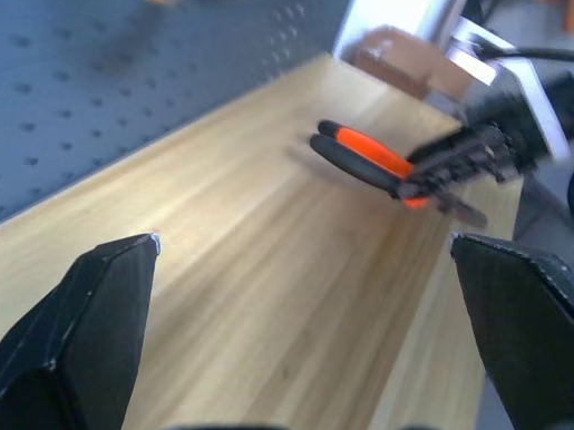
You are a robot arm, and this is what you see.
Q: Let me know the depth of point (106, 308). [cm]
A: about 7.3 centimetres
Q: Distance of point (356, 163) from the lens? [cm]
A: about 37.5 centimetres
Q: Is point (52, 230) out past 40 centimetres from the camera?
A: no
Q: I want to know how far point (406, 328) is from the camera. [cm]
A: about 29.0 centimetres
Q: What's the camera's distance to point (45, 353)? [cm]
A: about 6.0 centimetres
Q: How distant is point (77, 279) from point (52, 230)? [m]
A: about 0.215 metres
